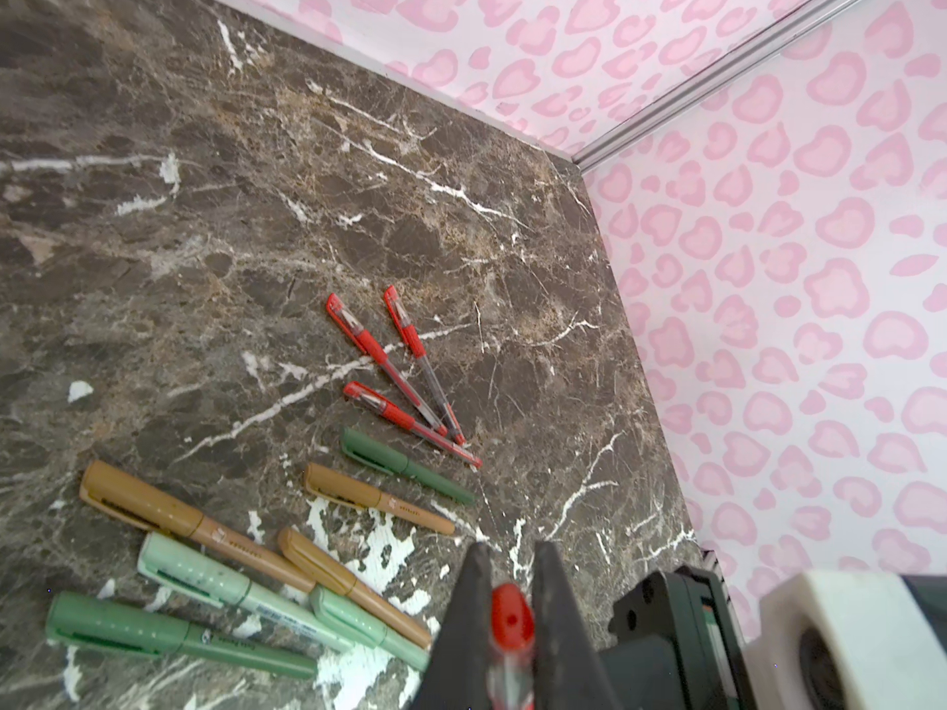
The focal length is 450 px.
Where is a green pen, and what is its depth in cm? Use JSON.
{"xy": [89, 622], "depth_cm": 20.2}
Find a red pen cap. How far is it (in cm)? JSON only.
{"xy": [509, 608], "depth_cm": 7.4}
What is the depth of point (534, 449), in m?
0.498
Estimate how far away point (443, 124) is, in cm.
55.5
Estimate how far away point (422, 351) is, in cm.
40.6
